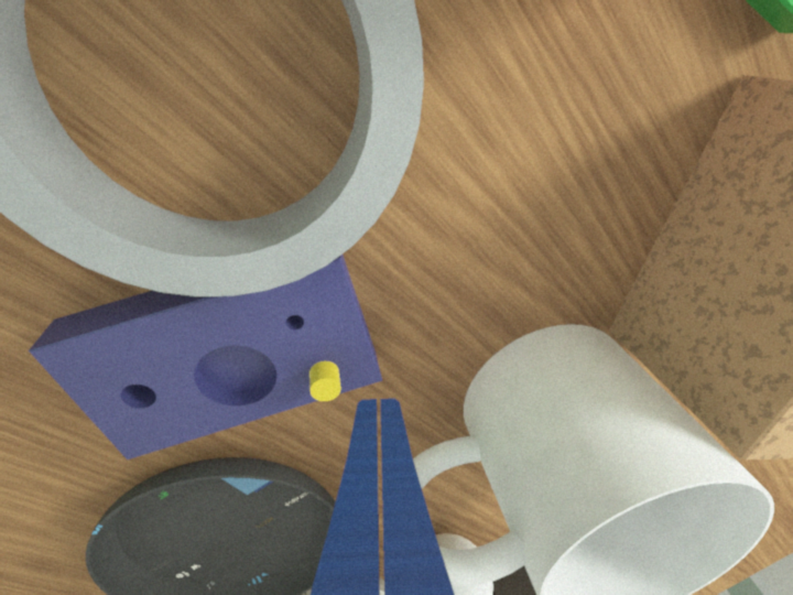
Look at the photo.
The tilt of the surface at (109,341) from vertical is 90 deg.
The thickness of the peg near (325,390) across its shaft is 1 centimeter.
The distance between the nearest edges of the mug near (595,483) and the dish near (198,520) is 3 centimeters.
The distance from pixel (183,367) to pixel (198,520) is 9 centimeters.
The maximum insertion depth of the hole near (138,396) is 1 centimeter.
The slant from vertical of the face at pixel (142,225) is 0 deg.
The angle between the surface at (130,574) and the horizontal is 57 deg.
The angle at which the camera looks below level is 57 deg.
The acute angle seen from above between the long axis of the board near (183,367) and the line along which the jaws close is 13 deg.
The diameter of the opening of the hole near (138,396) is 1 centimeter.
